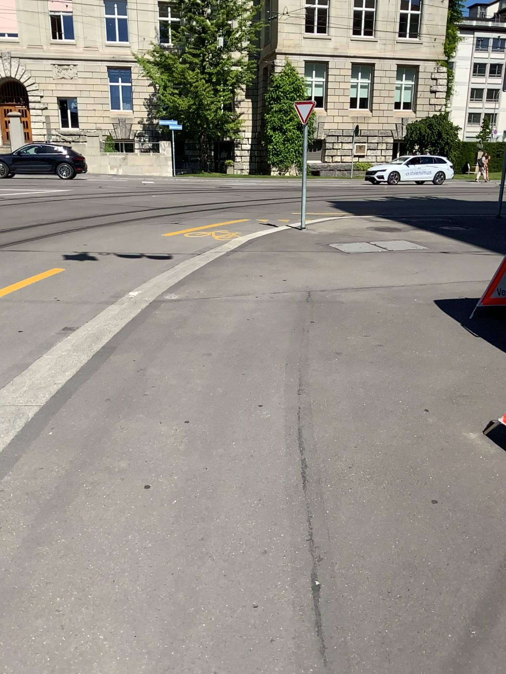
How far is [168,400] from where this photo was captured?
331 cm

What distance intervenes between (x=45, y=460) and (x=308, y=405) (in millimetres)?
1445

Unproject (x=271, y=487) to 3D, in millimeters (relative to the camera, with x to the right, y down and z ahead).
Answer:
(77, 673, 2480)

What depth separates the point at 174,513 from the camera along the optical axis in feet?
7.56

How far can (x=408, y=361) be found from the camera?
389 centimetres

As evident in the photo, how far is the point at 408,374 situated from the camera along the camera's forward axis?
368cm

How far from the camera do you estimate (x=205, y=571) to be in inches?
78.0

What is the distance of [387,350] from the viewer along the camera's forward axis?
13.3ft

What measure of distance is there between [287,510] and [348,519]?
0.25 metres

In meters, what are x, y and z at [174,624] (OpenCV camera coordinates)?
(-0.25, 0.91, 1.76)

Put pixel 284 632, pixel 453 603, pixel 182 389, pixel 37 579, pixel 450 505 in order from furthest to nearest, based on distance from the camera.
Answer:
pixel 182 389
pixel 450 505
pixel 37 579
pixel 453 603
pixel 284 632

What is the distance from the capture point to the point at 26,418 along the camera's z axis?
3150 millimetres

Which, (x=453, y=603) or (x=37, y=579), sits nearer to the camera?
(x=453, y=603)

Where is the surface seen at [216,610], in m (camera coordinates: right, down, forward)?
(-0.12, 0.89, 1.81)

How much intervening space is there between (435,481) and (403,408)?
755 millimetres

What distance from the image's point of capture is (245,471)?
2.60 meters

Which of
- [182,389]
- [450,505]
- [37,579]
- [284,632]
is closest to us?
[284,632]

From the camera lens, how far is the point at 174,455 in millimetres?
2732

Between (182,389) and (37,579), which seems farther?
(182,389)

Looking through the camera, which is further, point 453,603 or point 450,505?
point 450,505

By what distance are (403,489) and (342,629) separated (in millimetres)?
841

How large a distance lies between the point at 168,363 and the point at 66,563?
6.31 feet

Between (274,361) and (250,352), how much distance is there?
0.73ft
